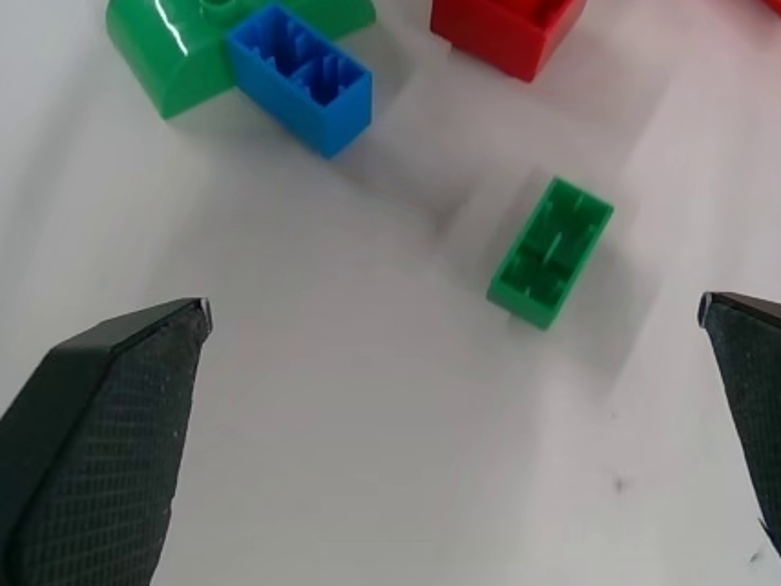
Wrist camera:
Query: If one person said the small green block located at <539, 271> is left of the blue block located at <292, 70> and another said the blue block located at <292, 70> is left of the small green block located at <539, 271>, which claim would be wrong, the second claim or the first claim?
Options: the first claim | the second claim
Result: the first claim
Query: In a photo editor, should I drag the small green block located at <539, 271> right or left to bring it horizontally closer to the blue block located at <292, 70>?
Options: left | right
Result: left
